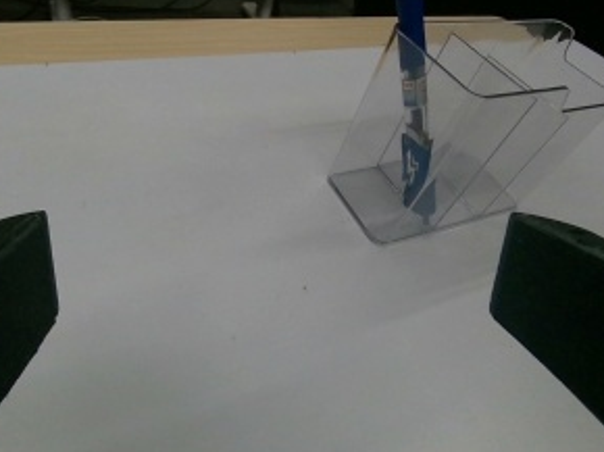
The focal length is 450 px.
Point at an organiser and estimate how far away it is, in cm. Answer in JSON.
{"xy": [517, 105], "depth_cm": 19.7}
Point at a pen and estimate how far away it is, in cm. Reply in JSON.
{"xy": [417, 134], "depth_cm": 21.7}
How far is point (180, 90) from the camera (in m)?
0.321
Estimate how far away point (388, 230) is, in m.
0.254
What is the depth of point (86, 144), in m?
0.269
